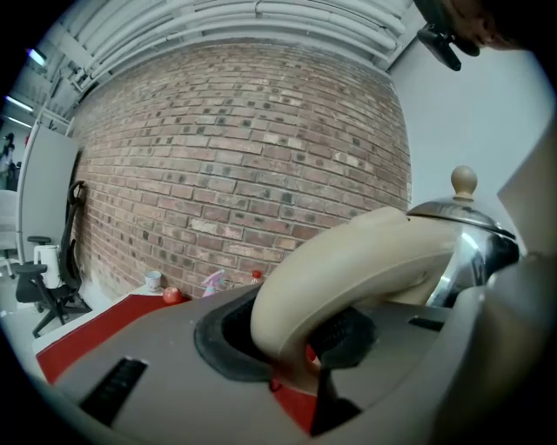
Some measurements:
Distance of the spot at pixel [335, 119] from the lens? The camera sees the spot at pixel [335, 119] at a depth of 20.2 in.
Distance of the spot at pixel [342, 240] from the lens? The camera sees the spot at pixel [342, 240] at a depth of 2.7 in.
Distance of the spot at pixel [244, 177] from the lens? The camera sees the spot at pixel [244, 177] at a depth of 19.0 in.
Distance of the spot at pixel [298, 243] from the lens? The camera sees the spot at pixel [298, 243] at a depth of 19.8 in.
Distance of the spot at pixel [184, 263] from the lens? The camera sees the spot at pixel [184, 263] at a depth of 18.2 in.
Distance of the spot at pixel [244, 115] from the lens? The camera sees the spot at pixel [244, 115] at a depth of 18.9 in.
